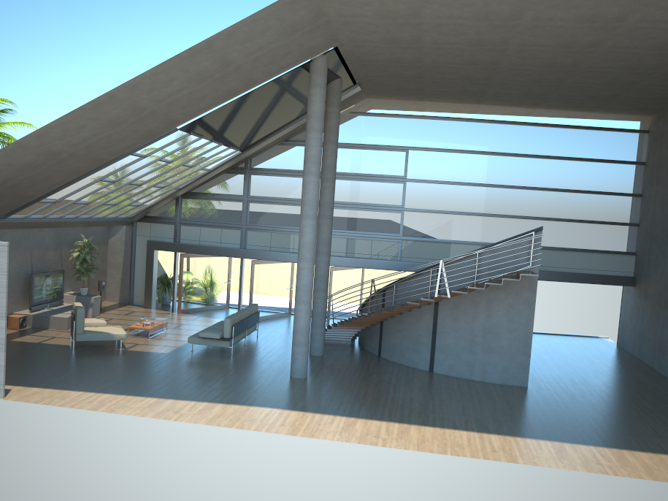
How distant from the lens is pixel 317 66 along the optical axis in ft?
44.7

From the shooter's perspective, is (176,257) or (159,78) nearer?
(159,78)

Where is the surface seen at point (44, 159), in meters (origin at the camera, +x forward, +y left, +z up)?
(12.38, 5.59, 1.75)

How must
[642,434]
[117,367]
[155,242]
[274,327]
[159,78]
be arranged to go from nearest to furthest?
[159,78], [642,434], [117,367], [274,327], [155,242]

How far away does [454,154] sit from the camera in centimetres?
1978

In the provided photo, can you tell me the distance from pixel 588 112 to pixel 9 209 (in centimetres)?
1614

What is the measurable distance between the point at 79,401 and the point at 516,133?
14.5 meters

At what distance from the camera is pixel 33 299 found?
57.4ft

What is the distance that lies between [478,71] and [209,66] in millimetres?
6706

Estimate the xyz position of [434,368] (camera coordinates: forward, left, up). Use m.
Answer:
(15.41, -2.38, -2.80)

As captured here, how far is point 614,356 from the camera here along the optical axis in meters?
19.1

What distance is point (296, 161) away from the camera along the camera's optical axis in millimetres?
20244

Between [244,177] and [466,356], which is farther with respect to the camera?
[244,177]

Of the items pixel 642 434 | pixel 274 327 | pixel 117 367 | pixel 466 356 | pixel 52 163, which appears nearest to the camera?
pixel 642 434

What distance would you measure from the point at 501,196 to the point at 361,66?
22.6ft

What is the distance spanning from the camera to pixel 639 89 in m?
16.1

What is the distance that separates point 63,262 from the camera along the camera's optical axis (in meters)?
19.6

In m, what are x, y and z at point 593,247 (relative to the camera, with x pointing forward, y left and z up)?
(20.12, -7.97, 0.10)

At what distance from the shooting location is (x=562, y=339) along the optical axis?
833 inches

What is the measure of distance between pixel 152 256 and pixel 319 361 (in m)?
8.40

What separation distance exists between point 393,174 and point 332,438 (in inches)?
433

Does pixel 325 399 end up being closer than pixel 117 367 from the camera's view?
Yes

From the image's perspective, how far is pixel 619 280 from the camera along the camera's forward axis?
1986 centimetres
